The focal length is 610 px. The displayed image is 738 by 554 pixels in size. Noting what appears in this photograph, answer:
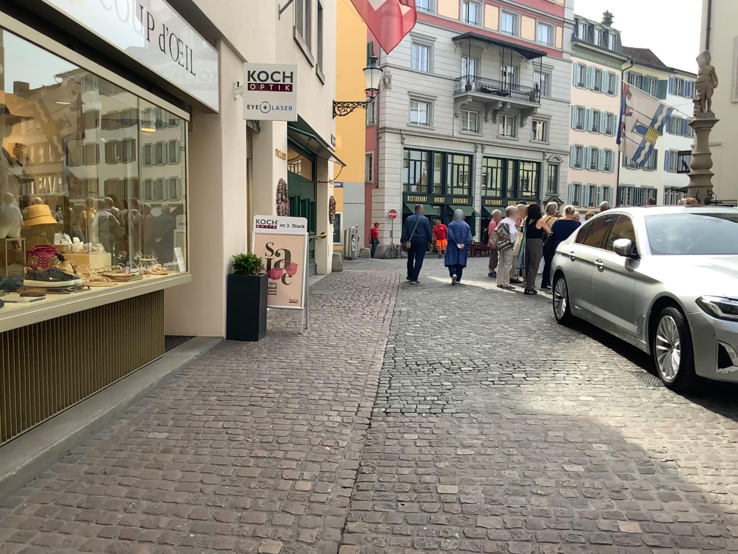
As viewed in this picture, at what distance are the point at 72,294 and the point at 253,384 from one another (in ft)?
5.62

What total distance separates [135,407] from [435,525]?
242 cm

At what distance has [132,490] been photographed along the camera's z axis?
9.80 feet

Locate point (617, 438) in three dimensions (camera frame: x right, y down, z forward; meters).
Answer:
(1.51, 0.96, 3.64)

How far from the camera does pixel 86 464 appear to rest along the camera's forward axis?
3277 millimetres

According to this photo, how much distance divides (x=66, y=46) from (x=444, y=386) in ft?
11.4

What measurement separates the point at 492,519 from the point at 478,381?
7.41ft

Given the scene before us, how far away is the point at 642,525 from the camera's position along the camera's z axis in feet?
8.63

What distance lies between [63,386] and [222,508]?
1.55m

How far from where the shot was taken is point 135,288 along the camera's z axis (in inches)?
166

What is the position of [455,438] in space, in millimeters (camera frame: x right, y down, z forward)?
(565, 983, 3740)

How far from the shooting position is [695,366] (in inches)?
171

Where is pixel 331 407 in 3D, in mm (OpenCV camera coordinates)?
(-225, 927, 4391)

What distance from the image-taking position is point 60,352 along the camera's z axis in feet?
12.1

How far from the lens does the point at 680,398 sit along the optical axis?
4.42 m

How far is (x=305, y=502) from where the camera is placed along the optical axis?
295 centimetres

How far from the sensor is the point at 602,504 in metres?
2.82
